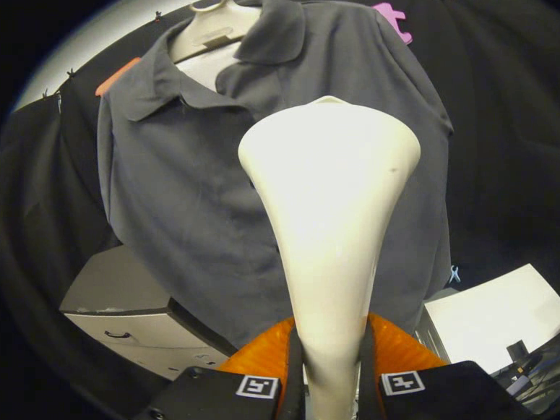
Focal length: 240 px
Tell me if point (258, 267) is nearer to the camera than 170 millimeters.
No.
Tell me if the garment steamer at (330, 189) is nearer to the camera than 60 millimeters.
No.
Tell me if the white tabletop at (498, 312) is nearer to the camera than 1000 millimeters.
Yes.
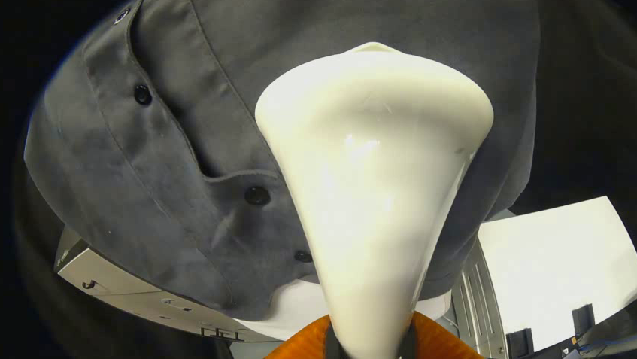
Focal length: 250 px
Tell me if the bright white panel at (559, 266) is nearer to the camera than 730 millimeters.
Yes.
Tell me if point (505, 78) is nearer to the camera than 50 millimeters.
No.
Tell me if point (493, 156) is nearer to the camera than 90 millimeters.
No.
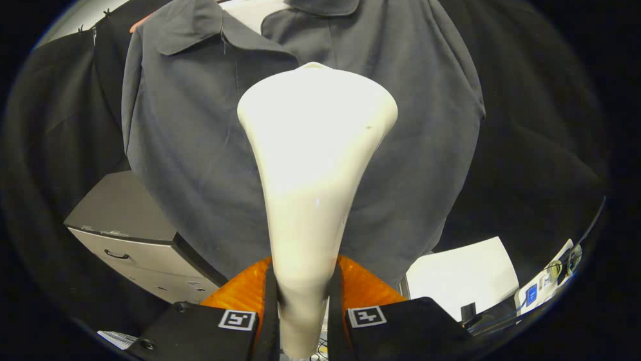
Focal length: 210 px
Tell me if the white garment steamer at (313, 175) is nearer to the camera than 170 millimeters.
Yes.
Tell me if point (198, 122) is nearer to the camera than 100 millimeters.
No.
Tell me if point (151, 64) is nearer to the camera than 65 millimeters.
No.
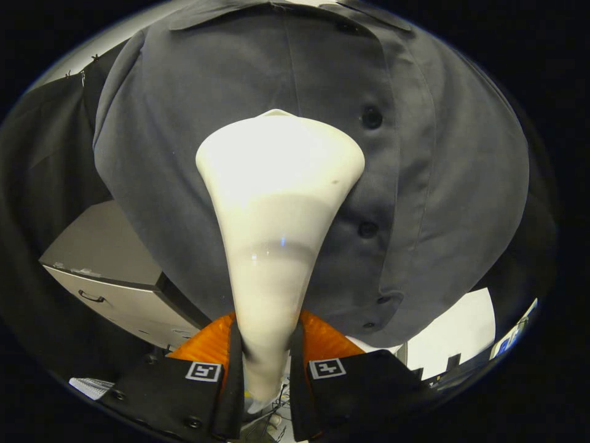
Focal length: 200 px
Tell me if the white garment steamer at (276, 203) is nearer to the camera than 80 millimeters.
No.
Tell me if the grey cabinet at (113, 271) is nearer to the camera than 120 millimeters.
No.
Tell me if point (104, 256) is nearer to the camera than 100 millimeters.
No.
